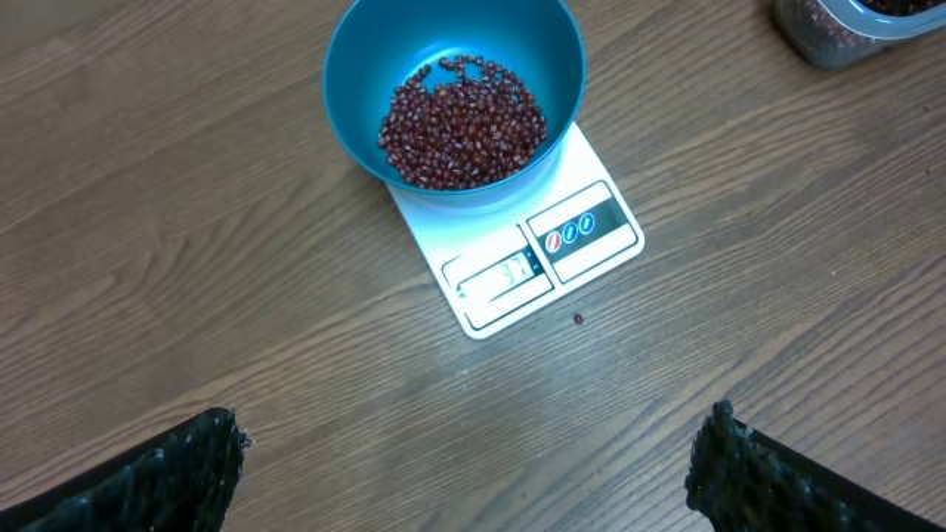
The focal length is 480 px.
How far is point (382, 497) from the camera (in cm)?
35.2
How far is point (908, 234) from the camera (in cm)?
36.1
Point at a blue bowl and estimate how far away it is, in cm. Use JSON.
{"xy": [395, 34], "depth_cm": 35.2}
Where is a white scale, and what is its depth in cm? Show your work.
Location: (521, 241)
Edge pixels: (430, 267), (608, 174)
Apparent span = √((608 − 430)² + (267 − 174)²) = 201 px
Physical span ≈ 15.3 cm
Depth = focal length × physical span / apparent span = 480 × 15.3 / 201 = 36.5 cm
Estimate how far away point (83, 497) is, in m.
0.060
